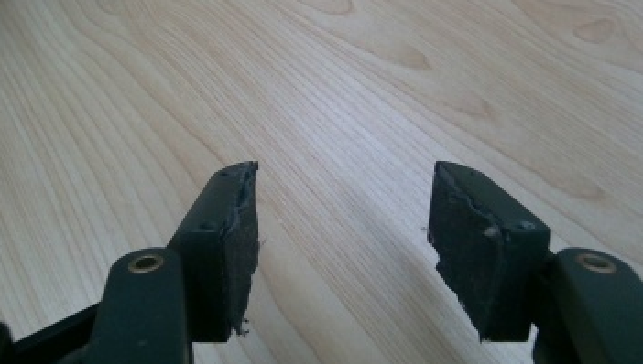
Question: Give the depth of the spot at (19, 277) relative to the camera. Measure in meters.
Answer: about 0.174 m

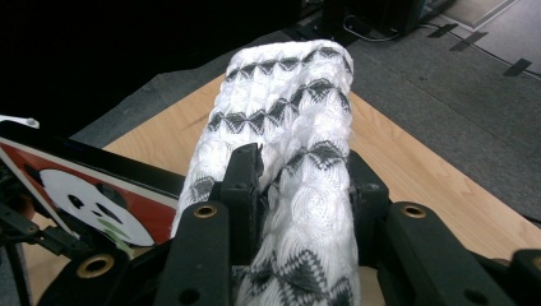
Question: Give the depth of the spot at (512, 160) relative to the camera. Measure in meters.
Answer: about 1.047 m

